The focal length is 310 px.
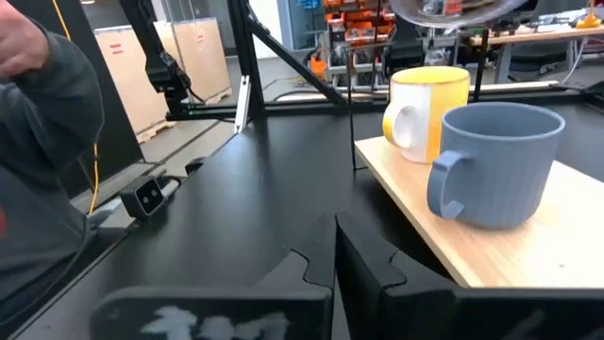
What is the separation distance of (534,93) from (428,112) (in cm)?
49.5

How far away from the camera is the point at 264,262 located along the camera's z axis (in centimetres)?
32.9

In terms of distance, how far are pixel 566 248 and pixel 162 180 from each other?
1.608ft

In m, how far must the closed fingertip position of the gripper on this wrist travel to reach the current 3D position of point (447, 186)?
0.162

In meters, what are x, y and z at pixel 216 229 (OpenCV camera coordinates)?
(-0.113, 0.076, 0.391)

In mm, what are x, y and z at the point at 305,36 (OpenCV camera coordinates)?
(17, -2070, 4665)

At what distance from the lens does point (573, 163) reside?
1.376 ft

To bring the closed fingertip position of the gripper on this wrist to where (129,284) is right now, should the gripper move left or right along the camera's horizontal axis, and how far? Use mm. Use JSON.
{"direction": "left", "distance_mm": 198}

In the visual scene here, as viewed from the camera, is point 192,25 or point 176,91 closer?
point 176,91

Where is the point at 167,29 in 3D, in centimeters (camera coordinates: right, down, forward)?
(-145.8, -149.9, 320.2)

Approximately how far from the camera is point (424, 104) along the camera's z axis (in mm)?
333

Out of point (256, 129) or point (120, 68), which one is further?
point (120, 68)

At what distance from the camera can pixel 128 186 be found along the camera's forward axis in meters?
0.418

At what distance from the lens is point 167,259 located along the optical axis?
1.157 ft

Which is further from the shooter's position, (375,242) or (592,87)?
(592,87)

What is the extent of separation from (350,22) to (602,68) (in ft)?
9.787

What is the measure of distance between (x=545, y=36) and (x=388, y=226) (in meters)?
2.227

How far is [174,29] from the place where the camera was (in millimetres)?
3222

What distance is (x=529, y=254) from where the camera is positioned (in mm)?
236

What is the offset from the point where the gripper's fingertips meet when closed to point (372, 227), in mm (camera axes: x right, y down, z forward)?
(70, 48, 248)

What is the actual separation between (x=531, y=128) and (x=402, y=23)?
451mm

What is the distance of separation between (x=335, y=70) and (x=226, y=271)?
2071 millimetres

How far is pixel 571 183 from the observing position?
304mm

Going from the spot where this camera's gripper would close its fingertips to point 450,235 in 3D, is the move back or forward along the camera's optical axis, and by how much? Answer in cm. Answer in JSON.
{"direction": "forward", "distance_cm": 15.7}

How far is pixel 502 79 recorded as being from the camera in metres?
2.324

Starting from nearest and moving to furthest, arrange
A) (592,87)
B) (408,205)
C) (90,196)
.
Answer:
1. (408,205)
2. (592,87)
3. (90,196)

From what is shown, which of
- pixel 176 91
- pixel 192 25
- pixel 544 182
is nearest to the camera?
pixel 544 182
